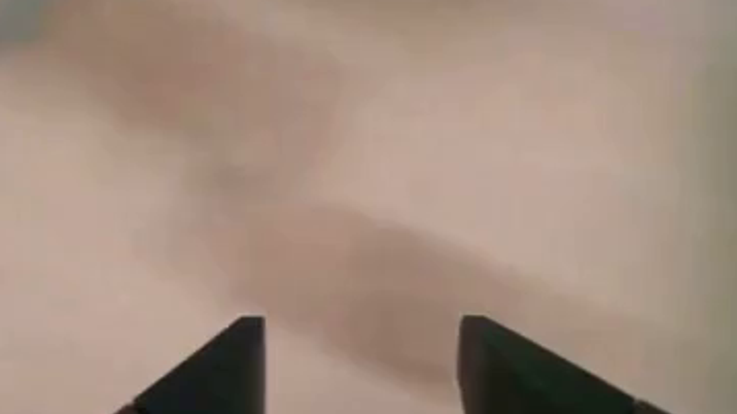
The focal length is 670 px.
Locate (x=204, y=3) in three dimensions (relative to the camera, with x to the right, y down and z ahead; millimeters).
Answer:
(-62, -77, 250)

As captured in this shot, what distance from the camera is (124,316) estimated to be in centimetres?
23.7

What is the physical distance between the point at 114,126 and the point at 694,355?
21.4 centimetres

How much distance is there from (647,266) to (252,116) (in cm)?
14.2

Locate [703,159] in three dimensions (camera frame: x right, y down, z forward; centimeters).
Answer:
(10.5, -1.5, 22.2)

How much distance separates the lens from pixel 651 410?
0.252ft

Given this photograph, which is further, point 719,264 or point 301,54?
point 301,54

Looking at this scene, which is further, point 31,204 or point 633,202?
point 31,204

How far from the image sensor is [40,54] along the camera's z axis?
0.839ft

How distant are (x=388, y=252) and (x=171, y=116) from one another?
95 mm

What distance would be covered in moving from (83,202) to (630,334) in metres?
0.196

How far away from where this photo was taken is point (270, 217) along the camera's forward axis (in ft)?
0.774

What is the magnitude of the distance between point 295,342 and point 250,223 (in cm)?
4.5

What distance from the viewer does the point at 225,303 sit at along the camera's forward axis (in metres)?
0.233

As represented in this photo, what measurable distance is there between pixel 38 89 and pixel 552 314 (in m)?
0.208

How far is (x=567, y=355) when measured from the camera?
218mm

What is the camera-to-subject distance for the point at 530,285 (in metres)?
0.223

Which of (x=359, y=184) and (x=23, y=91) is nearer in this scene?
(x=359, y=184)

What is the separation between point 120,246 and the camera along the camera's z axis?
0.790 feet

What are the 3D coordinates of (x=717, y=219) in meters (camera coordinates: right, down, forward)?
(0.108, 0.004, 0.219)

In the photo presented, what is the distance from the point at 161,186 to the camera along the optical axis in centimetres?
24.2
